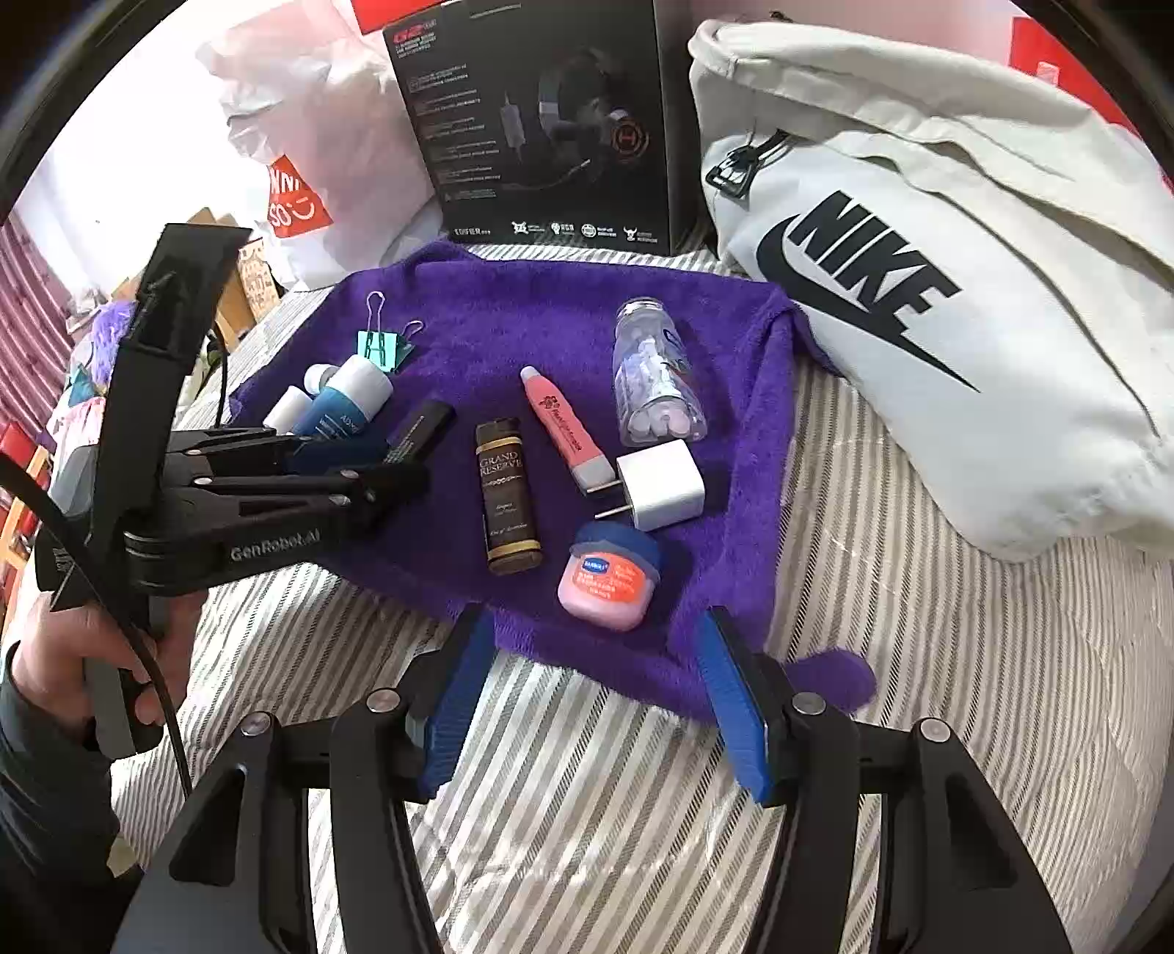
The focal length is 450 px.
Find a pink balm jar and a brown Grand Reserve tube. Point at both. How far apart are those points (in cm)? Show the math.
Pink balm jar: at (609, 581), depth ≈ 15.8 cm
Brown Grand Reserve tube: at (511, 534), depth ≈ 18.2 cm
Offset across the image ≈ 4.2 cm
Depth offset = 18.2 − 15.8 = 2.4 cm
Distance = √(offset across the image² + depth offset²) = √(4.2² + 2.4²) = 4.8 cm
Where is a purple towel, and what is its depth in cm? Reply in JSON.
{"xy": [495, 319], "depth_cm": 27.4}
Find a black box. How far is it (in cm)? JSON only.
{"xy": [552, 114], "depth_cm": 22.4}
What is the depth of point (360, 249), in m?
0.32
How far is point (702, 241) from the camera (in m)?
0.32
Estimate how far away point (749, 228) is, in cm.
22.0
